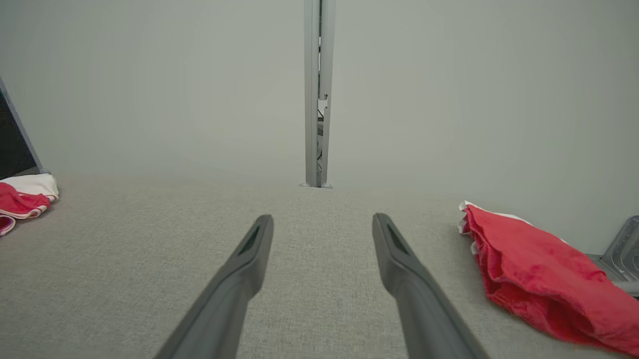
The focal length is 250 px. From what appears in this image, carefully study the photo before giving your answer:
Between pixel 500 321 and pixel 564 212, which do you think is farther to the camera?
pixel 564 212

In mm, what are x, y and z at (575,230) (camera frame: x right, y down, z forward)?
(807, 156, 722)

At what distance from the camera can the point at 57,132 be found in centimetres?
77.9

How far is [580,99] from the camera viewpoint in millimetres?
576

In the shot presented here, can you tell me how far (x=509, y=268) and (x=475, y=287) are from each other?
0.053 metres

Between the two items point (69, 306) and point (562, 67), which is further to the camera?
point (562, 67)

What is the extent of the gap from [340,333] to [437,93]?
0.616 metres

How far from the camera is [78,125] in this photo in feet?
2.494

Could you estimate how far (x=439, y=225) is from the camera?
1.146 ft

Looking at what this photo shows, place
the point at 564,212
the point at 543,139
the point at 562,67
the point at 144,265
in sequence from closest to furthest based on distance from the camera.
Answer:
1. the point at 144,265
2. the point at 562,67
3. the point at 543,139
4. the point at 564,212

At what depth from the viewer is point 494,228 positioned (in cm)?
26.2

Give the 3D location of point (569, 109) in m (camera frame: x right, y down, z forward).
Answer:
(0.646, -0.179, 0.589)

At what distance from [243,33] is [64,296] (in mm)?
617

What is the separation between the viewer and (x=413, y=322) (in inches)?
2.53

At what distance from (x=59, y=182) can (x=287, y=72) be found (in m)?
0.540

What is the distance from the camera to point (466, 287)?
0.796 feet

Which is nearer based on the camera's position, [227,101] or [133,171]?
[227,101]

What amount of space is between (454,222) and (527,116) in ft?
1.581

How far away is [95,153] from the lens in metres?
0.797

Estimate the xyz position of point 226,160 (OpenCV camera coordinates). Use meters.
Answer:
(-0.276, -0.058, 0.757)

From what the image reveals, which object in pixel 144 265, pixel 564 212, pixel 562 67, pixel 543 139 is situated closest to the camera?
pixel 144 265

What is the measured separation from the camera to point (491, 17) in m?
0.535

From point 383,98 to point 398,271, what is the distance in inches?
24.84
